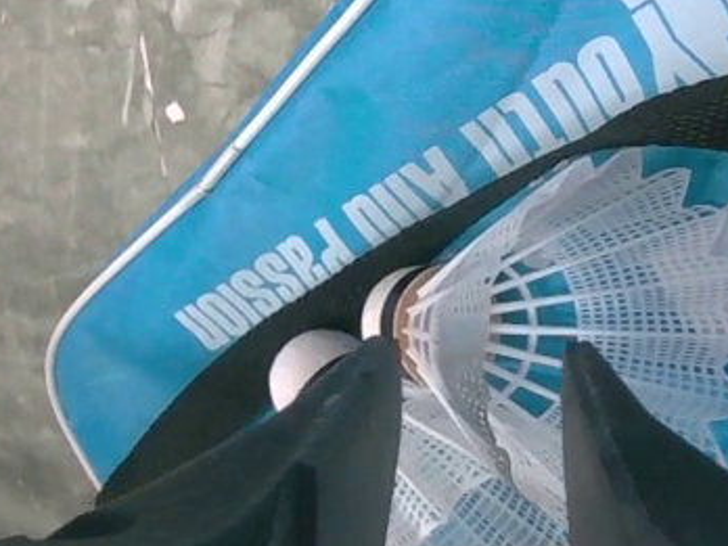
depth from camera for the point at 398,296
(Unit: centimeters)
19.4 cm
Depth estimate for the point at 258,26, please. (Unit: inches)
9.0 in
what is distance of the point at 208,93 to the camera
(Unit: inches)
9.7 in
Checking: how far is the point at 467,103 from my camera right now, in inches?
7.1 in
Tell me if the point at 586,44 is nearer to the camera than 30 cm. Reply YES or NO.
YES
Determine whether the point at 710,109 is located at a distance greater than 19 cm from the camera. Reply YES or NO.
NO
